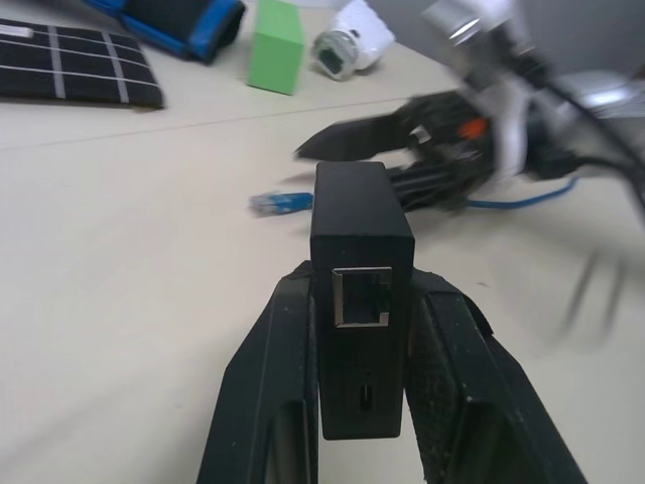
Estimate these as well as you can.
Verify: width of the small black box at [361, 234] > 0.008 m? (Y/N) Y
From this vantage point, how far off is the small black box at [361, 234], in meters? 0.075 m
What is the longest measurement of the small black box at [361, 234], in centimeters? 7.2 cm
